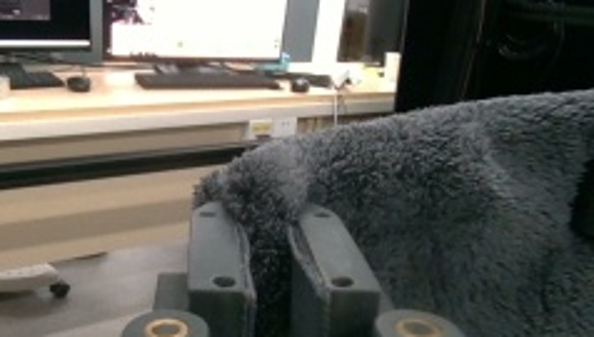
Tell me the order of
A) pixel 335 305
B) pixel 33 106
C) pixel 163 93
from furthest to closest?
pixel 163 93
pixel 33 106
pixel 335 305

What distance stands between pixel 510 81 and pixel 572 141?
150.0 centimetres

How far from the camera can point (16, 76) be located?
1.363 m

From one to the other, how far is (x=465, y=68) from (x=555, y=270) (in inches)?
55.17

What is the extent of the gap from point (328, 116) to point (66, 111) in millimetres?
794

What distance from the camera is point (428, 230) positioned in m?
0.133

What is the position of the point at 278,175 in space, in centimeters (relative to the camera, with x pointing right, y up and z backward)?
(-0.4, -0.1, -9.7)

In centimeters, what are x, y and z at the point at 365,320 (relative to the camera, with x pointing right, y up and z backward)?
(0.9, -2.1, -7.4)

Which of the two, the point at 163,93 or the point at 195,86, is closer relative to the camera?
the point at 163,93

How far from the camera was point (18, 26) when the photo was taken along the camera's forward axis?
1.421 m

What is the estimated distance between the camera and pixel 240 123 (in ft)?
4.929

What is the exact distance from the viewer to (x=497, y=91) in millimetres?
1590

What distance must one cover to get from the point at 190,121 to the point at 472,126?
1.286m

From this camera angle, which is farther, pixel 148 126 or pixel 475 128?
pixel 148 126

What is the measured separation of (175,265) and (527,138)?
1925 millimetres

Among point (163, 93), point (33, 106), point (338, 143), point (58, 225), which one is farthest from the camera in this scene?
point (163, 93)

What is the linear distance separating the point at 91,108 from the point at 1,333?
0.764 meters

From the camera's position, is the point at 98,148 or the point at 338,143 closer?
the point at 338,143

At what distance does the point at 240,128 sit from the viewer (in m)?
1.507

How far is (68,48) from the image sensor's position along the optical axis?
1522 mm

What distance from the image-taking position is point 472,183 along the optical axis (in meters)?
0.144

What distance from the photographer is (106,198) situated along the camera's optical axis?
53.30 inches

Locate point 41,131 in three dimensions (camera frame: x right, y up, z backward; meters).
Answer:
(-0.569, 0.086, -1.139)
